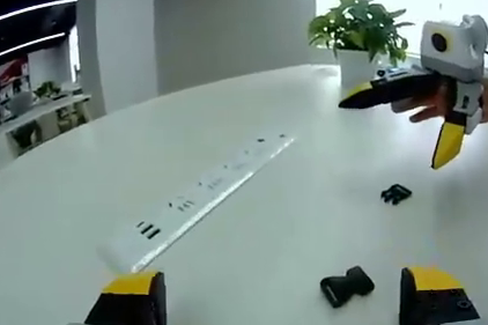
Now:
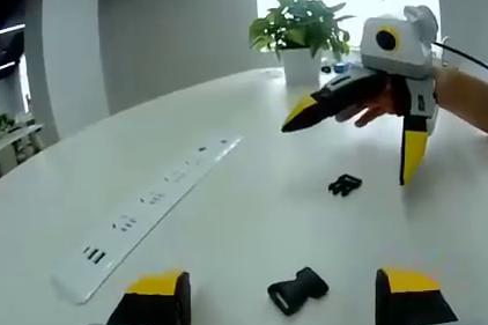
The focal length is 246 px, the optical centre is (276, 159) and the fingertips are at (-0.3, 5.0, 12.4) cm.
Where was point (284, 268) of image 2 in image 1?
[335, 264]
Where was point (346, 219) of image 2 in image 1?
[395, 226]
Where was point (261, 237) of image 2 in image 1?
[316, 234]
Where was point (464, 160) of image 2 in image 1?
out of view
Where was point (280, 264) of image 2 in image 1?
[332, 260]
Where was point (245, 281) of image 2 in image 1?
[299, 273]
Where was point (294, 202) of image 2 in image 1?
[347, 205]
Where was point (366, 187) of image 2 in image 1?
[415, 199]
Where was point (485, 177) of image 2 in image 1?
out of view
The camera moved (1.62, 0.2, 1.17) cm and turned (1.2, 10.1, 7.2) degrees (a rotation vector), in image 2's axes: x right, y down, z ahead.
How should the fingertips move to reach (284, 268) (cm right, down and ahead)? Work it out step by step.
Match in image 1: (335, 264)
Lens distortion: too large to triangulate
Depth by eye ≈ 13.9 cm
Right of the camera ≈ 0.5 cm
Down from the camera ≈ 6.6 cm
Offset = (right, down, depth) - fingertips = (0.5, 6.6, 13.9) - (-0.3, 5.0, 12.4) = (0.8, 1.6, 1.5) cm
Between the fingers? maybe
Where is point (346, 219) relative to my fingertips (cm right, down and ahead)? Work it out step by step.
Match in image 1: (395, 226)
Lens distortion: too large to triangulate
Depth by eye ≈ 17.5 cm
Right of the camera ≈ 5.2 cm
Down from the camera ≈ 4.5 cm
Offset = (right, down, depth) - fingertips = (5.2, 4.5, 17.5) - (-0.3, 5.0, 12.4) = (5.5, -0.5, 5.1) cm
Between the fingers? no
